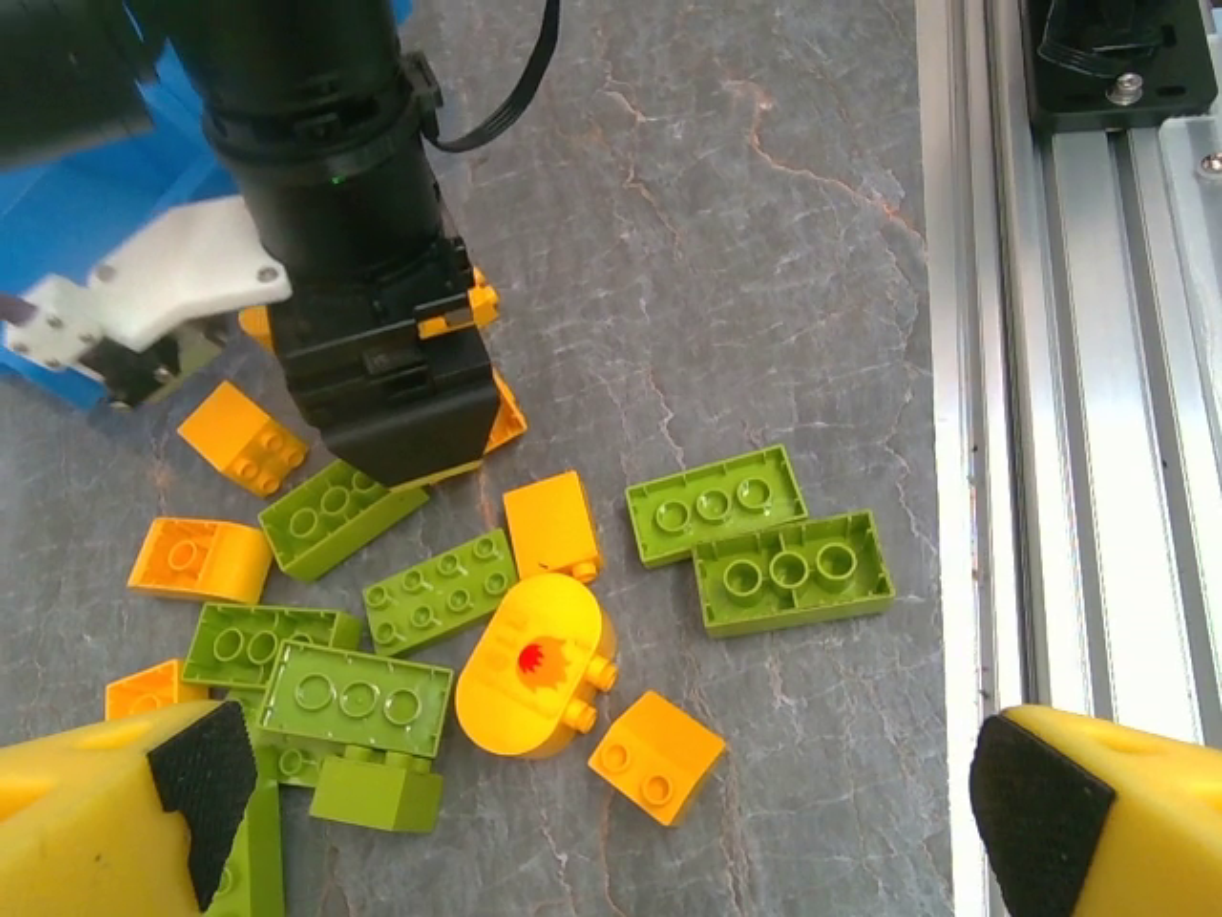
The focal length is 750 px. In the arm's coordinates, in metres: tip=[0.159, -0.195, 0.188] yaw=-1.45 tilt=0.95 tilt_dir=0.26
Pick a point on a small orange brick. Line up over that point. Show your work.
Small orange brick: pixel (657, 759)
Going straight down, the gripper lands at: (724, 808)
Error right in the picture ≈ -0.018 m
Error up in the picture ≈ 0.013 m
Picture right, in the arm's axes = (cos(yaw), sin(yaw)) = (cos(-1.45), sin(-1.45)) = (0.121, -0.993)
Picture up, in the arm's axes = (-sin(yaw), cos(yaw)) = (0.993, 0.121)
Move = error right × picture right + error up × picture up = -0.018 × (0.121, -0.993) + 0.013 × (0.993, 0.121) = (0.011, 0.019) m
Goal = tip + move = (0.159, -0.195) + (0.011, 0.019) = (0.170, -0.176) m
Distance to move = √(0.011² + 0.019²) = 0.022 m
Already lined up (within 0.02 m)? 0.022 ≥ 0.02, so no
